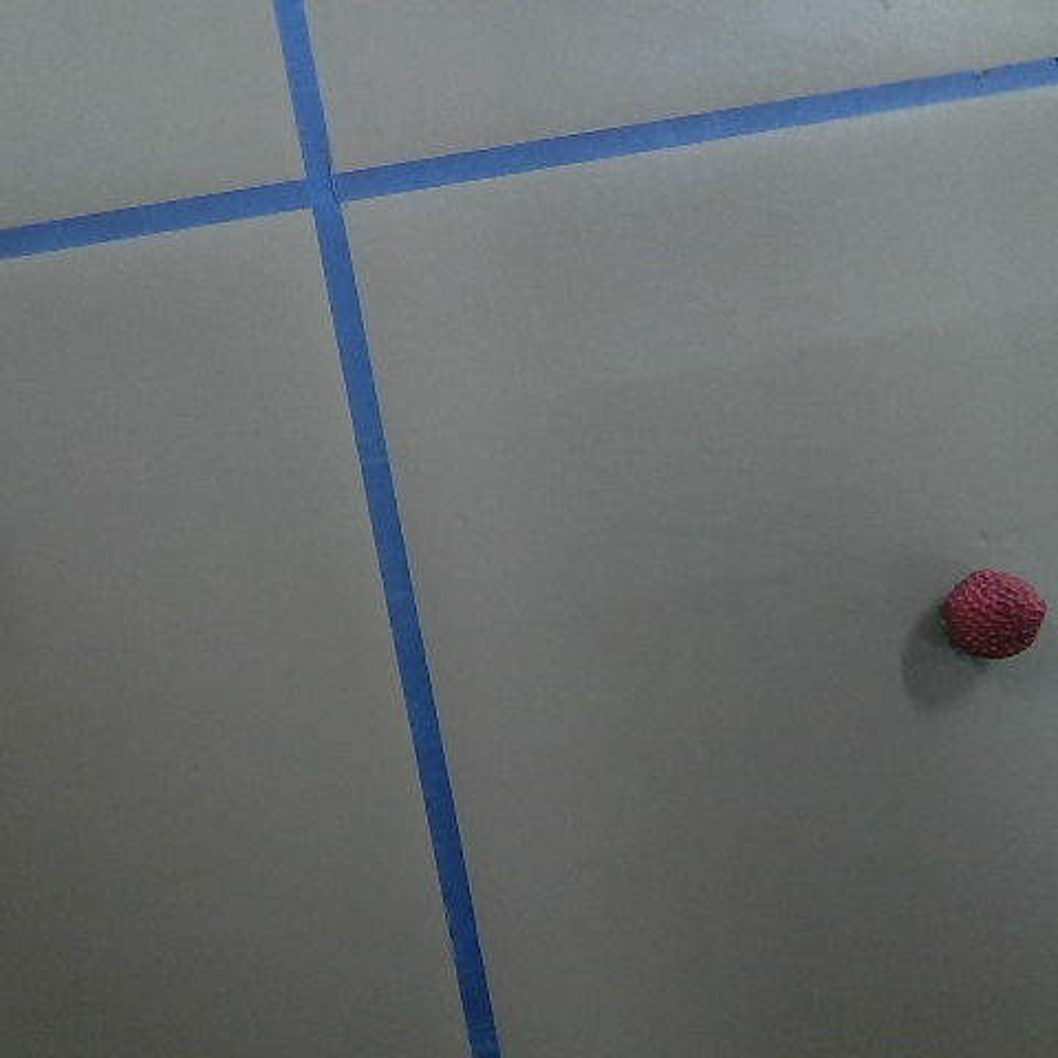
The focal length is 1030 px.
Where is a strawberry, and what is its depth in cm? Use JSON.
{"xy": [995, 611], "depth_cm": 33.6}
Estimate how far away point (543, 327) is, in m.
0.352
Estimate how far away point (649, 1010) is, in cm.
35.7
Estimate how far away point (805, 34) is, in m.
0.356
